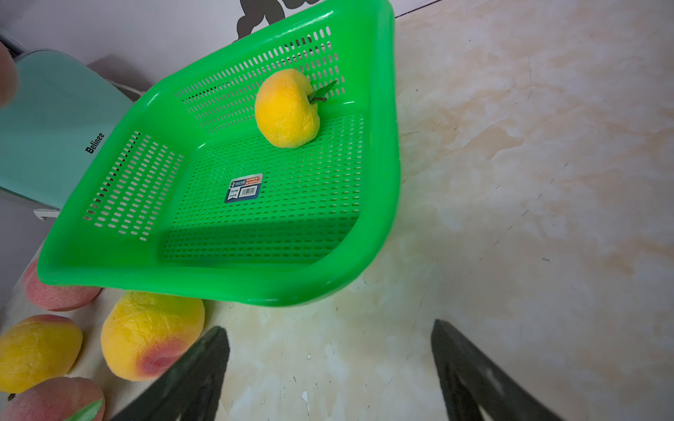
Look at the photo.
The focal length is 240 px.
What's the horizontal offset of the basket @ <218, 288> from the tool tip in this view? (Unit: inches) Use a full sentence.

Compared with the fingertips, the basket @ <218, 288> sits off to the side by 2.5in to the left.

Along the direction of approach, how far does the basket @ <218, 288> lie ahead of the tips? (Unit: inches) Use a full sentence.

Ignoring sideways offset, the basket @ <218, 288> is ahead of the fingertips along the gripper's pointing direction by 1.4in.

